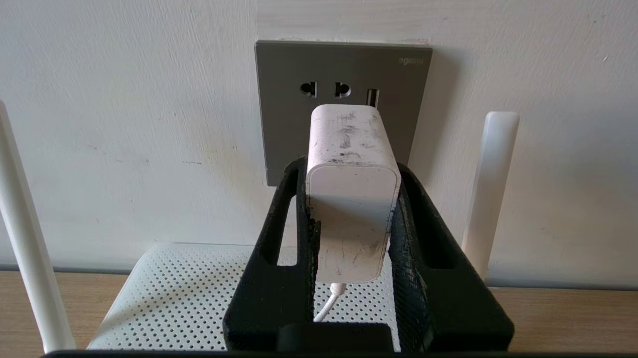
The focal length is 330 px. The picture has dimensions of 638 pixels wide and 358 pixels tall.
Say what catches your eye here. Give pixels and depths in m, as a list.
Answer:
- adapter [352,199]: 0.106 m
- dark grey wall socket [299,129]: 0.194 m
- white perforated router [174,299]: 0.227 m

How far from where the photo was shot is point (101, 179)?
0.234m

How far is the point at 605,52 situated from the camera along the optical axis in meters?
0.181

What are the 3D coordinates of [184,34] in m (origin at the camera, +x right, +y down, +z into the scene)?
(-0.073, -0.078, 0.177)

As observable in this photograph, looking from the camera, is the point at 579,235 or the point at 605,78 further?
the point at 579,235

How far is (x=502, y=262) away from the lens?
0.858ft

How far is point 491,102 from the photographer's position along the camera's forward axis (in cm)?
19.4

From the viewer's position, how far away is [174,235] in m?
0.263

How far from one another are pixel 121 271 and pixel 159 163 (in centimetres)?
13.5

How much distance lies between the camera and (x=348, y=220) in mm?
110

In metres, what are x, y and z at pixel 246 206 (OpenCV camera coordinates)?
(-0.054, 0.020, 0.242)

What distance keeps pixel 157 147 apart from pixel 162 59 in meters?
0.060

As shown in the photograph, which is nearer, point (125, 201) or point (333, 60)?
point (333, 60)

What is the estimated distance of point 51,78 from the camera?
0.190 meters

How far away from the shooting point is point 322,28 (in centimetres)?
17.3

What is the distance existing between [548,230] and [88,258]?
38.0 centimetres

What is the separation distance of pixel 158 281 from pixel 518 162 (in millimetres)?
267
